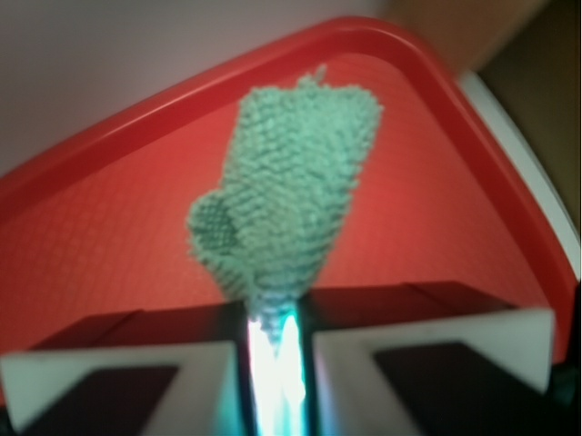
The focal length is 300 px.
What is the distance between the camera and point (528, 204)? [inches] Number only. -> 6
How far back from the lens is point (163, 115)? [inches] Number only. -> 7
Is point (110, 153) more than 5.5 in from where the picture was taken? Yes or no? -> yes
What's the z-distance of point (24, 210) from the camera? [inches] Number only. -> 7
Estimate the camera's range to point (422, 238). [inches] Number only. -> 7
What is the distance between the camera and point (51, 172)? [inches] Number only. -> 7
